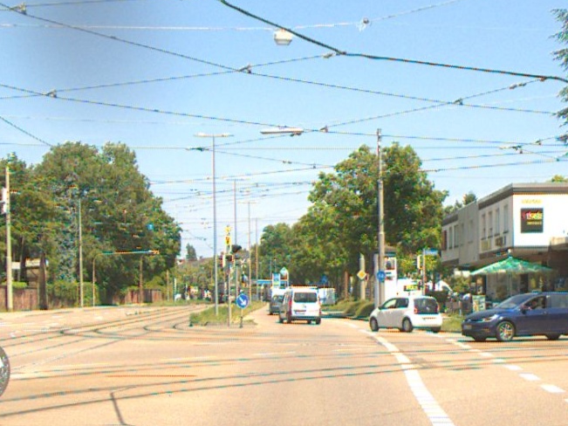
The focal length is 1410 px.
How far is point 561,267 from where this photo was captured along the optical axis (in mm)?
76692

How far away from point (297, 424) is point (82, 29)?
23.9m

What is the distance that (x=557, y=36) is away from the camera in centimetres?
6658

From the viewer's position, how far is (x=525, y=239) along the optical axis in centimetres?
7675

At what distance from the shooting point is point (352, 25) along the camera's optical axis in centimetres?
3831

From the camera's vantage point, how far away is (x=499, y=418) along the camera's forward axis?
17030mm

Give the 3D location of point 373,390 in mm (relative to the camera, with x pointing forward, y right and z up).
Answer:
(22049, 1411, -2667)

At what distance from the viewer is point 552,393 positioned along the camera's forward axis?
827 inches

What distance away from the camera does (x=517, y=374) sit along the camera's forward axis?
2523 cm

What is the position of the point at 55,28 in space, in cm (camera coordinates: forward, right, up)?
(3867, -616, 473)

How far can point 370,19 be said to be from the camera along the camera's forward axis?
126 ft

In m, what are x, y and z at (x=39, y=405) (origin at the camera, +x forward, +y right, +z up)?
(19.40, -3.35, -2.53)

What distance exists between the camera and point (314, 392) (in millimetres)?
21762
